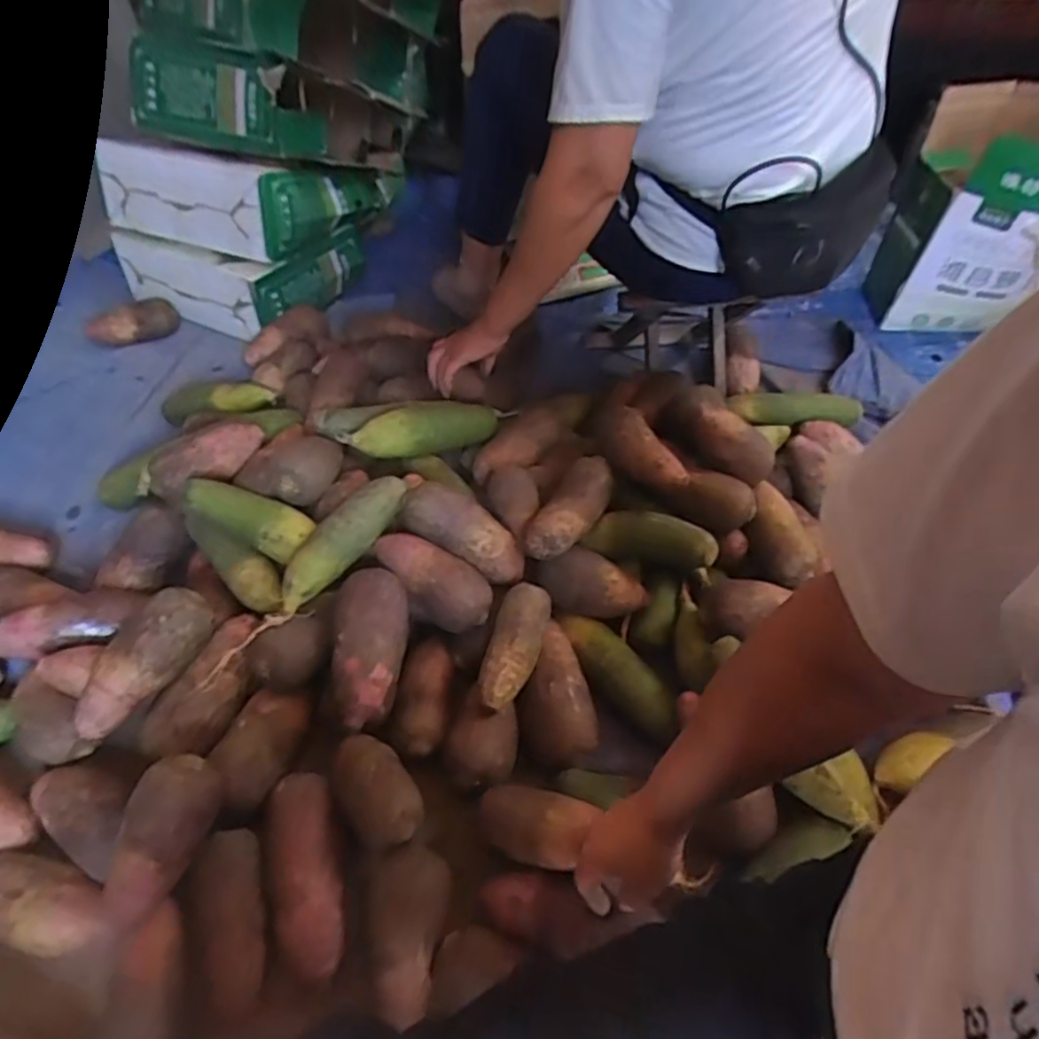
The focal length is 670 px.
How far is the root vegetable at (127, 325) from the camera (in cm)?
117.2
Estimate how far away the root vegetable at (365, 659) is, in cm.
70.4
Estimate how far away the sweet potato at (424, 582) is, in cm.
76.6
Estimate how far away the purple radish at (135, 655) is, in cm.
69.1
